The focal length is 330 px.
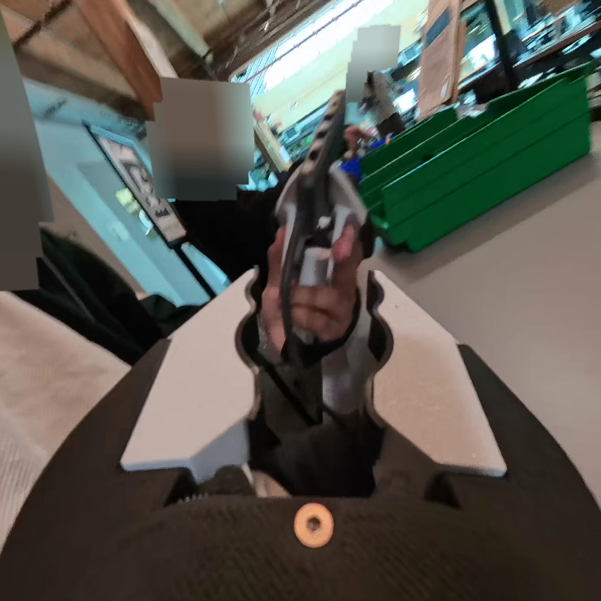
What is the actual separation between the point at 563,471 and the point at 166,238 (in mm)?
865

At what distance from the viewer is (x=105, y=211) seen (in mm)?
4124

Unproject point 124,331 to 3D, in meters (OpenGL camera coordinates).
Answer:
(-0.183, -0.031, -0.353)

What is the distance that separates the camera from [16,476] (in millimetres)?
182

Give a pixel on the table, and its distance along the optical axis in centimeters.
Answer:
(580, 331), 20.0 centimeters

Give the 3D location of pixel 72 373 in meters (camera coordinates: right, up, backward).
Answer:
(-0.171, -0.055, -0.256)

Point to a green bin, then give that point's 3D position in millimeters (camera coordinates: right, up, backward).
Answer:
(474, 167), at (222, 170, -403)

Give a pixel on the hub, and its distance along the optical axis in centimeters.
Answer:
[327,128], 18.4 centimeters

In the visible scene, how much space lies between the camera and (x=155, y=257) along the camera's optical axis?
4575 millimetres

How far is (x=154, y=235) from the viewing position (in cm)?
477.6

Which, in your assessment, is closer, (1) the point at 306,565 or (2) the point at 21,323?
(1) the point at 306,565

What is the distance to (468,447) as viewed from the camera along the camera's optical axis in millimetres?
64

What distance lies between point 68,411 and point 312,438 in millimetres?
173

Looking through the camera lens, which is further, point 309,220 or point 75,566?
point 309,220

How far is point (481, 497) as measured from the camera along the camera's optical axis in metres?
0.056

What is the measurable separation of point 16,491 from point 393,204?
1.381ft

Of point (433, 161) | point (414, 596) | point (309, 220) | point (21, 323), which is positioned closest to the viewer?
point (414, 596)

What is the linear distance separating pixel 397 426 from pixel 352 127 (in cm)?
170.3

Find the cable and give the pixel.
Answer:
[286, 289]

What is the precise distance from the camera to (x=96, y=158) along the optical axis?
14.711 ft

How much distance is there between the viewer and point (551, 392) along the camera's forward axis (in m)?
0.178
